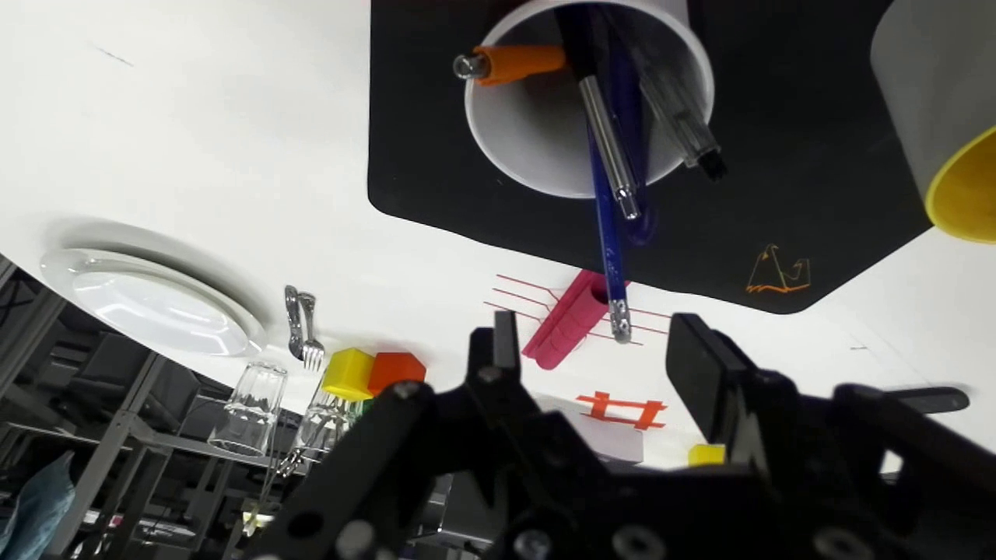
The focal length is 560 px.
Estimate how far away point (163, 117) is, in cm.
40.2
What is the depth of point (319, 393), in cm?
74.0
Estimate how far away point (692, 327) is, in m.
0.156
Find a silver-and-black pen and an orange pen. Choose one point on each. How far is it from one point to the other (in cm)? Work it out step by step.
Silver-and-black pen: pixel (604, 131), depth ≈ 22.1 cm
Orange pen: pixel (521, 63), depth ≈ 19.9 cm
Gap across the image ≈ 3.8 cm
Depth gap = 22.1 - 19.9 = 2.2 cm
Straight-line distance = √(gap across the image² + depth gap²) = √(3.8² + 2.2²) = 4.4 cm
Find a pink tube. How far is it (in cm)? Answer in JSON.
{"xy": [568, 323], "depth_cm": 52.3}
